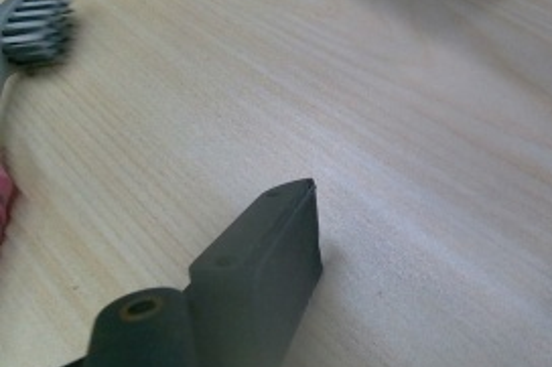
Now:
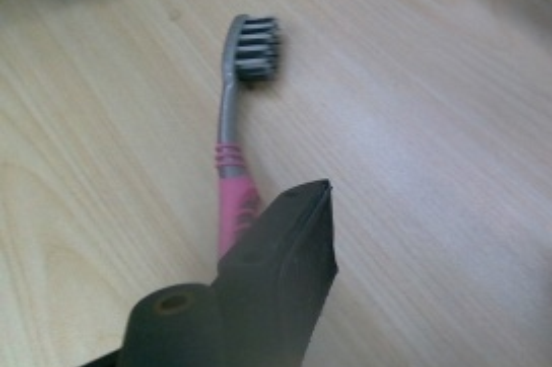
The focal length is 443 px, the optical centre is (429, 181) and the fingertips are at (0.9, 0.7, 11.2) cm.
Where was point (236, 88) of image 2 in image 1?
[7, 72]
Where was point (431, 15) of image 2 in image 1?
out of view
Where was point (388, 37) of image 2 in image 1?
[205, 14]
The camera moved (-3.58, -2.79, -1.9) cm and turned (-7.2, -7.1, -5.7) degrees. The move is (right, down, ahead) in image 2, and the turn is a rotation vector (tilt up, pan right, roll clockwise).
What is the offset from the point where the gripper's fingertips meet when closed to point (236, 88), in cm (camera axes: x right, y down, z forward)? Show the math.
Match in image 1: (7, 72)
Lens distortion: small
Corrected for the turn = (7, 72) rotated by (7.2, 7.1, 5.7) degrees = (100, -12)
Disparity in x = 100 − 236 = -136 px
Pixels from centre = 100 − 429 = -329 px
Depth = (focal length × move right − pixels from centre × move ahead) ÷ disparity = (443 × (-3.58) − (-329) × (-1.9)) ÷ (-136) = (-1585.94 − 625.1) ÷ (-136) = -2211.04 ÷ (-136) = 16.3 cm
Right of the camera = (x − centre x) × depth ÷ focal length = (236 − 429) × 16.3 ÷ 443 = -7.1 cm
Down from the camera = (y − centre y) × depth ÷ focal length = (88 − 181) × 16.3 ÷ 443 = -3.4 cm
From the fingertips = (right, down, depth) − fingertips = (-7.1, -3.4, 16.3) − (0.9, 0.7, 11.2) = (-8.0, -4.1, 5.1) cm
Between the fingers? no
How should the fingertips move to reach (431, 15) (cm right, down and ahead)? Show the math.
Match in image 1: out of view, so can't triangulate
Depth ≈ 17.2 cm
Right of the camera = (x − centre x) × depth ÷ focal length = (431 − 429) × 17.2 ÷ 443 = 0.1 cm
Down from the camera = (y − centre y) × depth ÷ focal length = (15 − 181) × 17.2 ÷ 443 = -6.4 cm
From the fingertips = (right, down, depth) − fingertips = (0.1, -6.4, 17.2) − (0.9, 0.7, 11.2) = (-0.8, -7.1, 6.0) cm
Between the fingers? no
